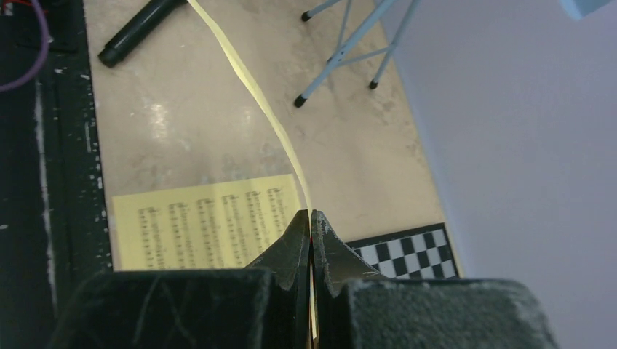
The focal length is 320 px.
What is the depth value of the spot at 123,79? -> 502 millimetres
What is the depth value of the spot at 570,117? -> 590 millimetres
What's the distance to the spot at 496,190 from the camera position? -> 713 millimetres
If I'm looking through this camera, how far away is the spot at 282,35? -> 698 millimetres
